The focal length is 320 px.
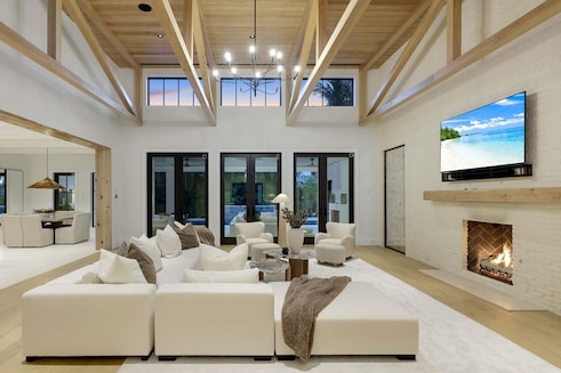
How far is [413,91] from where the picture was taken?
5927mm

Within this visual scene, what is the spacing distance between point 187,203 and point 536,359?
23.3 ft

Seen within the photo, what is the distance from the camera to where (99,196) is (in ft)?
24.1

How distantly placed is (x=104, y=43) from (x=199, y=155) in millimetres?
3200

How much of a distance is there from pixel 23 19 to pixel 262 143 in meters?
5.32

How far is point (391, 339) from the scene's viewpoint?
2625mm

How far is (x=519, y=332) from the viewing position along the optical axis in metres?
3.27

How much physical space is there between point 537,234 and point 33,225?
9.64 meters

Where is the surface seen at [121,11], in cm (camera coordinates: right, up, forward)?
(-271, 297, 533)

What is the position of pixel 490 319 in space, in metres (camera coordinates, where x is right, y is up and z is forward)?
(2.17, -1.40, 3.57)

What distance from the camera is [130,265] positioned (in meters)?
2.65

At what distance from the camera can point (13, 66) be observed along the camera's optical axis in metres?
4.09

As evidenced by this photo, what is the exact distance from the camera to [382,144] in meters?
8.37

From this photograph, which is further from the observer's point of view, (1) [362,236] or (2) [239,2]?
(1) [362,236]

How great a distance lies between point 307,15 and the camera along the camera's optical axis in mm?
5686

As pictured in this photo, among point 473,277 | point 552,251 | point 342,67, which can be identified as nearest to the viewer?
point 552,251

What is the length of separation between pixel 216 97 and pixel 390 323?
700 centimetres

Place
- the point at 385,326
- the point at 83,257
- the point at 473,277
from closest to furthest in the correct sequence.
the point at 385,326
the point at 473,277
the point at 83,257

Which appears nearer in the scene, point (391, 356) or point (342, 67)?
point (391, 356)

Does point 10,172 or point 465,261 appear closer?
point 465,261

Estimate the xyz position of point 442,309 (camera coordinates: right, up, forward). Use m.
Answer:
(1.81, -1.40, 3.81)

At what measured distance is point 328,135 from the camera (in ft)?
28.1

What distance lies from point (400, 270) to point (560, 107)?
3.12 metres
